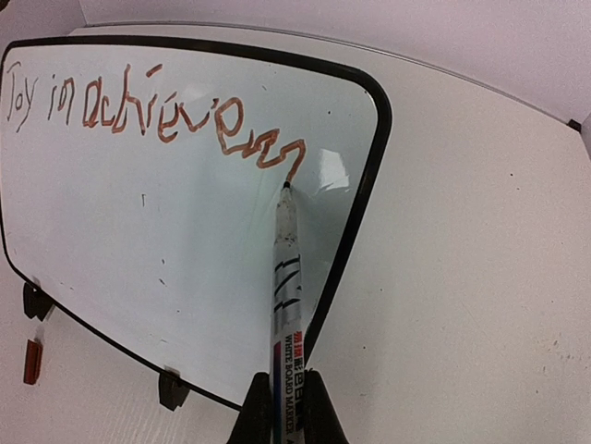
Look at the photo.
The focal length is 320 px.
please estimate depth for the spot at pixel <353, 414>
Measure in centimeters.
Depth: 21 cm.
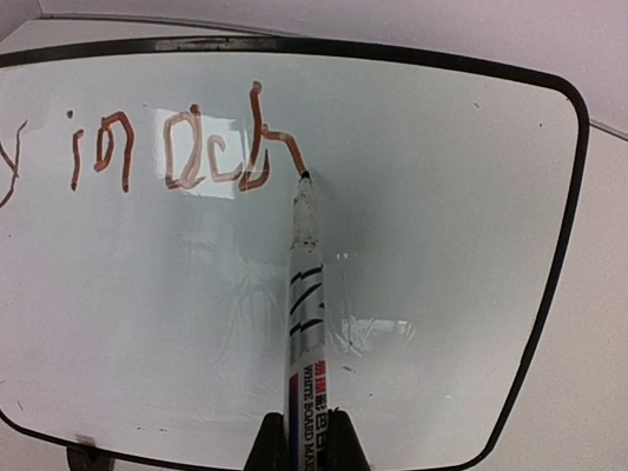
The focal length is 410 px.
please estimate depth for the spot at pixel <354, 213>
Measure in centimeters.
Depth: 15 cm.
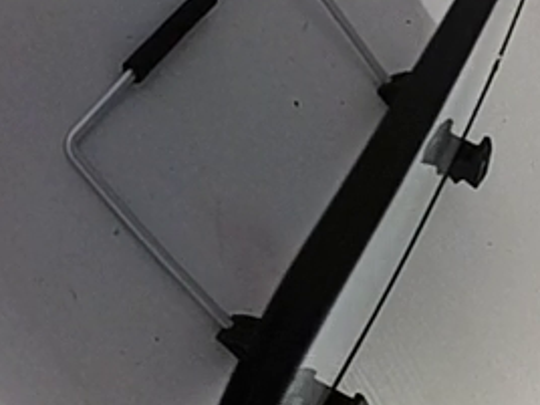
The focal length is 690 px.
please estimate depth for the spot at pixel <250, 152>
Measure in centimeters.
Depth: 30 cm.
